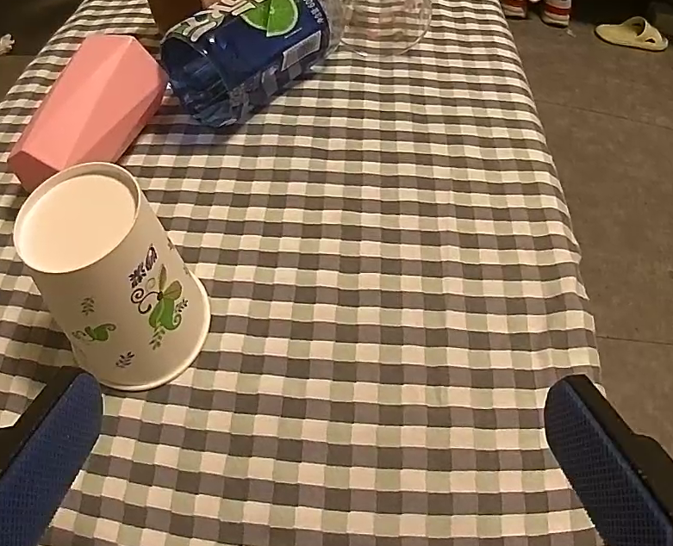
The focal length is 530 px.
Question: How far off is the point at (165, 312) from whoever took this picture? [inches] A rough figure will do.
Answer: ~8 inches

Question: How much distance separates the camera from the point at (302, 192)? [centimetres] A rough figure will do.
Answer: ~29 centimetres

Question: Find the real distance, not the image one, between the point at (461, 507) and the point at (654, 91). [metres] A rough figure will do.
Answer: ~1.38 metres

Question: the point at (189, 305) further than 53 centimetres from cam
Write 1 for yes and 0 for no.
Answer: 0

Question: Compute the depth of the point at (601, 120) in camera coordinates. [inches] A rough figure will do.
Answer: ~43 inches

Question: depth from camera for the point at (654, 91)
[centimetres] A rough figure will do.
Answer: ~117 centimetres

